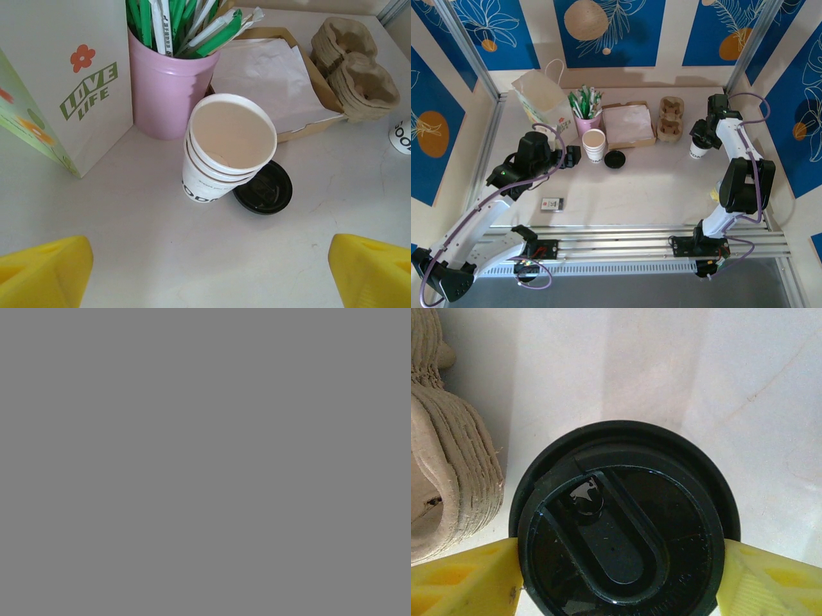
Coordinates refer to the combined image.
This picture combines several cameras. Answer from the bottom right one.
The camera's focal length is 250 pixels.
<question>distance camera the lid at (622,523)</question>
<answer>Approximately 8.5cm.</answer>
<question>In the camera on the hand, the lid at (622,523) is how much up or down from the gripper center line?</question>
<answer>Up 1.6cm.</answer>
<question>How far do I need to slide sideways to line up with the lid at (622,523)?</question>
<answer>Right 0.1cm.</answer>
